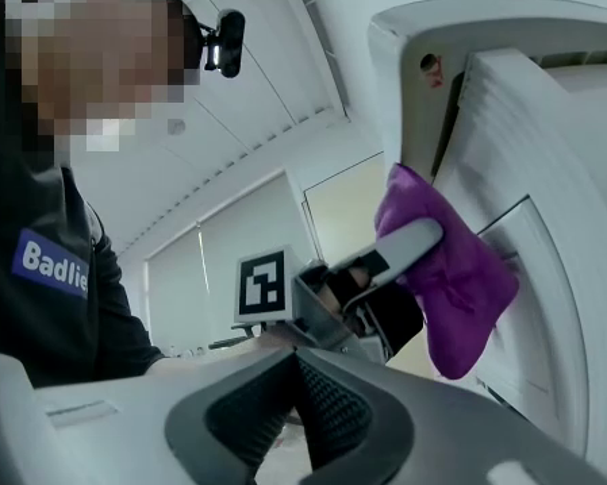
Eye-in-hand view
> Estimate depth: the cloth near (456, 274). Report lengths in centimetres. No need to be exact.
approximately 14 centimetres
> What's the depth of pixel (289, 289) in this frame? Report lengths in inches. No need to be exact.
approximately 6 inches
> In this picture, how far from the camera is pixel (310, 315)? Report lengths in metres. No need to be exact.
approximately 0.15 metres
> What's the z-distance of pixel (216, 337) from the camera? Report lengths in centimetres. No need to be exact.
approximately 258 centimetres
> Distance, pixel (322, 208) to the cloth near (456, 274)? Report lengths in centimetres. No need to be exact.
approximately 170 centimetres
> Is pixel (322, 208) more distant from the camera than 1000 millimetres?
yes
